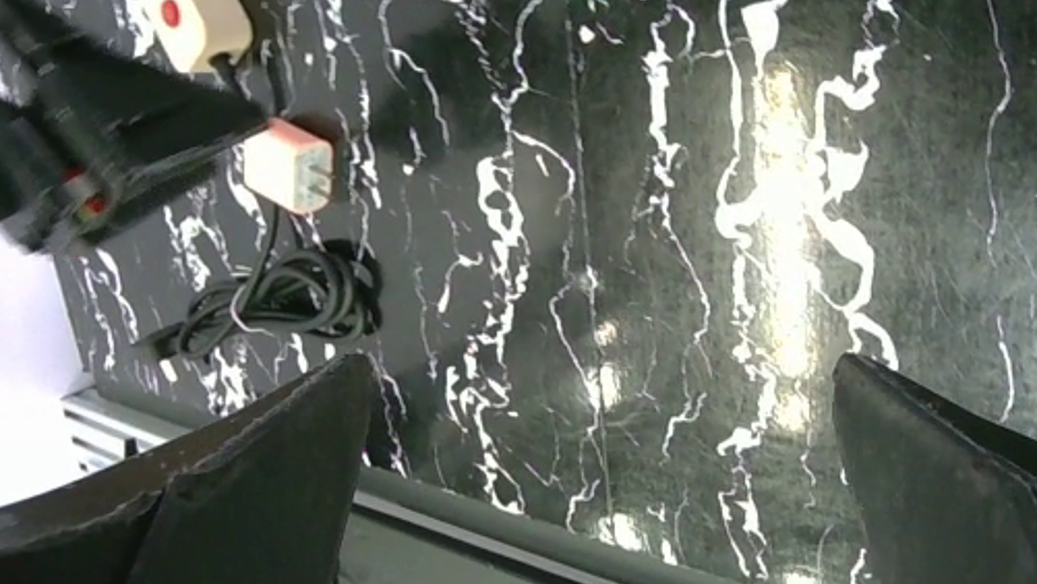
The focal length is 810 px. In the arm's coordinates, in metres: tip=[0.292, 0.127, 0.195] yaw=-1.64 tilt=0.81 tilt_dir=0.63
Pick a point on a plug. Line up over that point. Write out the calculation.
Plug: at (284, 160)
Where the gripper would land: (885, 199)
Offset right in the image ≈ -0.316 m
Offset up in the image ≈ -0.007 m (measured parallel to the ground, though from here the point appears above the landing spot)
Image right, in the arm's axes = (cos(yaw), sin(yaw)) = (cos(-1.64), sin(-1.64)) = (-0.069, -0.998)
Image up, in the arm's axes = (-sin(yaw), cos(yaw)) = (0.998, -0.069)
Move = offset right · image right + offset up · image up = -0.316 · (-0.069, -0.998) + (-0.007) · (0.998, -0.069) = (0.015, 0.316) m
New position = tip + move = (0.292, 0.127) + (0.015, 0.316) = (0.307, 0.443) m
Distance to move = √(0.015² + 0.316²) = 0.316 m
Lined up before the move (within 0.02 m)? 0.316 ≥ 0.02, so no
